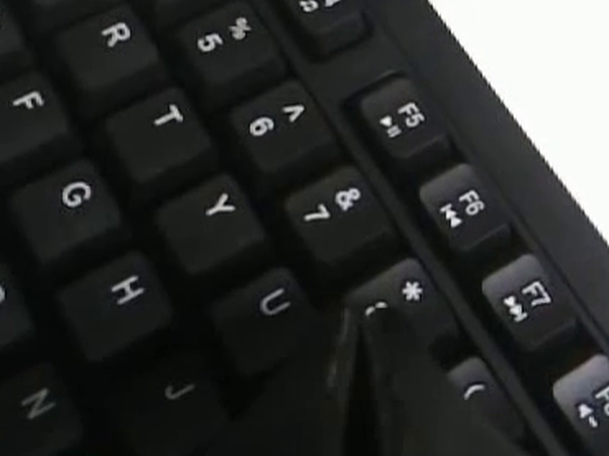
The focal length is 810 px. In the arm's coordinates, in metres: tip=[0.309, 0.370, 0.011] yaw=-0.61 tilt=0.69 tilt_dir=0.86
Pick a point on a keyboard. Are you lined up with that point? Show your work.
Keyboard: at (71, 66)
Going straight down, the gripper lands at: (354, 412)
Gap right in the picture: about -0.050 m
Gap up in the picture: about 0.058 m
Picture right, in the arm's axes = (cos(yaw), sin(yaw)) = (cos(-0.61), sin(-0.61)) = (0.820, -0.573)
Picture up, in the arm's axes = (-sin(yaw), cos(yaw)) = (0.573, 0.820)
Move = gap right * picture right + gap up * picture up = -0.050 * (0.820, -0.573) + 0.058 * (0.573, 0.820) = (-0.008, 0.076) m
Target = tip + move = (0.309, 0.370) + (-0.008, 0.076) = (0.301, 0.446) m
Length of the move = sqrt((-0.008)^2 + 0.076^2) = 0.076 m
Lined up (within 0.02 m)? 0.076 >= 0.02, so no
